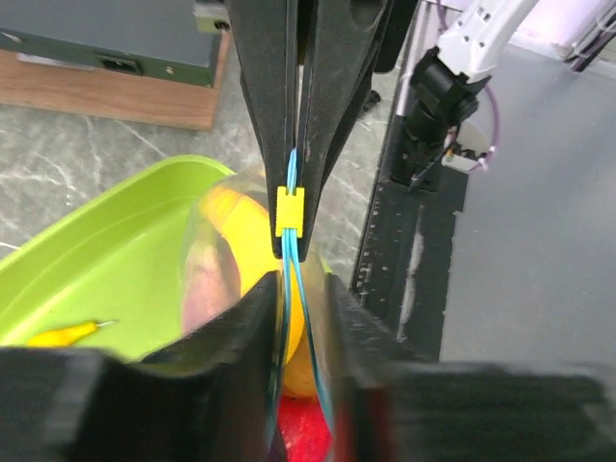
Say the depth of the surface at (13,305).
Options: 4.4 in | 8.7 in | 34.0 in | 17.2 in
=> 17.2 in
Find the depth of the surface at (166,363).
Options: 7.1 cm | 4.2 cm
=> 7.1 cm
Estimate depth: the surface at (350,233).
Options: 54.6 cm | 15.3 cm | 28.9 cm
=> 54.6 cm
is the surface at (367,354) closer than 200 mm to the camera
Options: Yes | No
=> Yes
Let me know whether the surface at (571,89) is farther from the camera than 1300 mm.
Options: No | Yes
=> No
